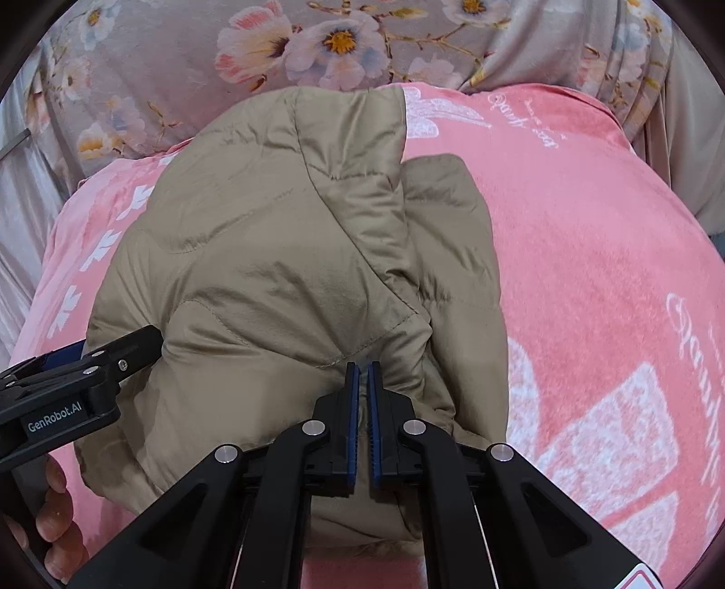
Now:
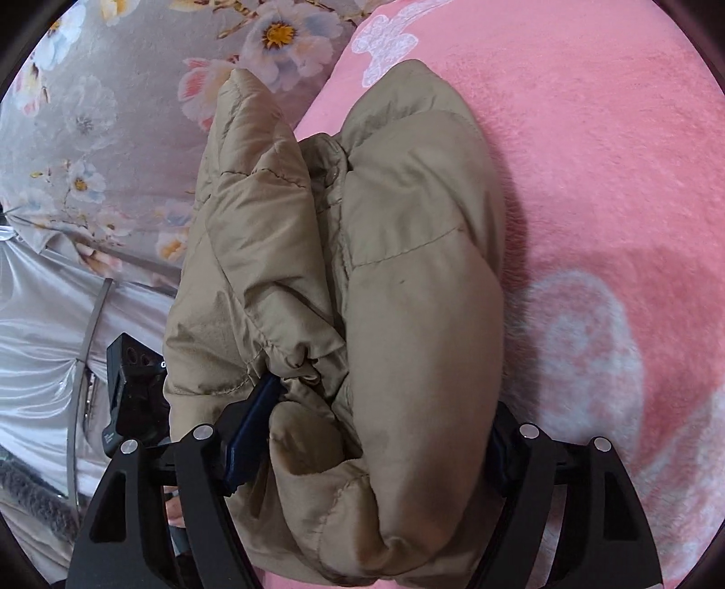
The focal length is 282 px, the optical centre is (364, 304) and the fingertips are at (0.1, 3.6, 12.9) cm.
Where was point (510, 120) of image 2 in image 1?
[494, 240]
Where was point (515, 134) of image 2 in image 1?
[495, 251]
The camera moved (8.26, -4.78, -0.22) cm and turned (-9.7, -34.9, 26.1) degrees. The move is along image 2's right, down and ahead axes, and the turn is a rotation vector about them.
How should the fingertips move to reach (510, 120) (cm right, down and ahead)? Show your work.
Same point in image 1: (494, 240)
Lens distortion: too large to triangulate
Estimated depth ≈ 11.3 cm
Right of the camera ≈ 7.9 cm
Down from the camera ≈ -9.9 cm
From the fingertips = (right, down, depth) − fingertips = (7.9, -9.9, 11.3) − (0.1, 3.6, 12.9) = (7.8, -13.5, -1.6) cm
Between the fingers? no
